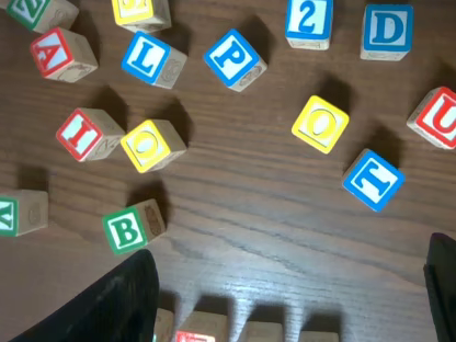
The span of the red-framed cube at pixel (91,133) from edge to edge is 0.041 m.
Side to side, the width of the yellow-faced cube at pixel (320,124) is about 0.029 m.
